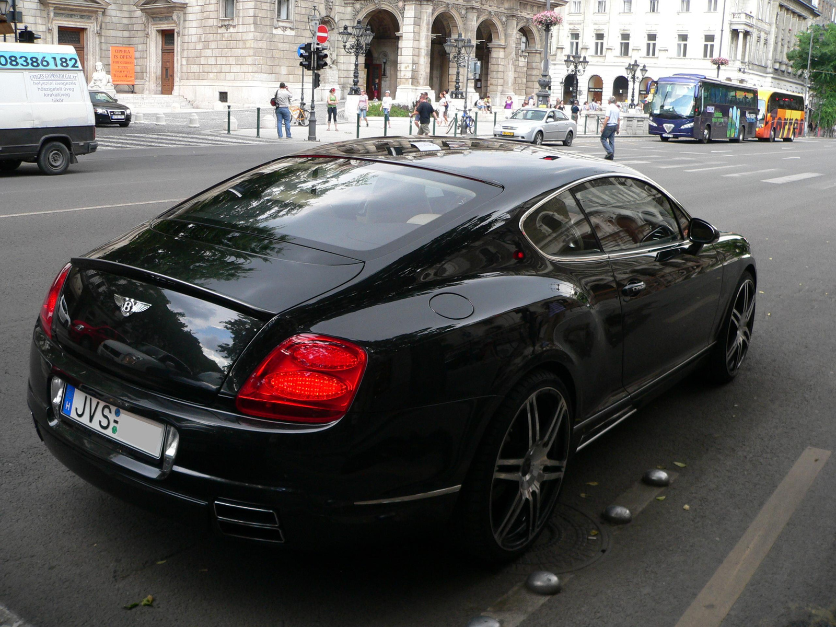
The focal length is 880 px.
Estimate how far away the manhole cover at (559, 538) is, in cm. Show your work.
Edge pixels: (569, 505), (519, 573)
Real size ≈ 31.2 cm
Size in pixels = √((569 − 519)² + (573 − 505)²) = 84 px
Depth = focal length × real size ÷ size in pixels = 880 × 31.2 ÷ 84 = 326.9 cm
